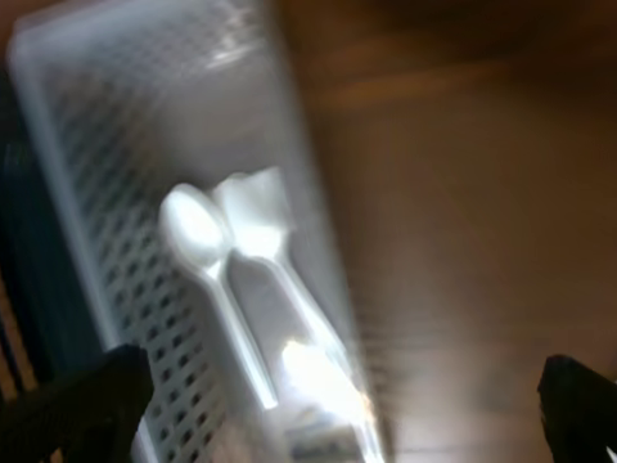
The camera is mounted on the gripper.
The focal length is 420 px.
From where the picture was taken, the point at 10,190 is about 0.323 m away.
Seen from the camera, the point at 44,207 lies at a depth of 0.320 m.
distance from the point at 483,117 to the point at 361,304 is roughly 0.148 m
A string stretched from the point at 532,41 to the point at 44,207 would measure 0.356 m.
The vector from the point at 10,190 to the point at 606,157 has a length of 0.414 m.
By my estimate, the point at 361,304 is 0.289 m from the camera.
The camera depth at the point at 532,41 is 0.249 m.
